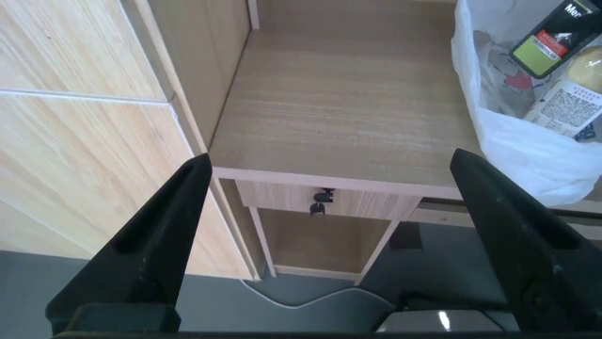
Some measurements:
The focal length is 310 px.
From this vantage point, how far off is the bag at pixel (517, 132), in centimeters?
34.4
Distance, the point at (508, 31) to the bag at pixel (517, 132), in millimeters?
286
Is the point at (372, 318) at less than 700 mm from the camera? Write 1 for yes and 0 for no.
0
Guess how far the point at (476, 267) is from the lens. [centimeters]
104.1
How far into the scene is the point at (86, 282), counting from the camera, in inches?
2.9
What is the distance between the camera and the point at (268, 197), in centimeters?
49.3
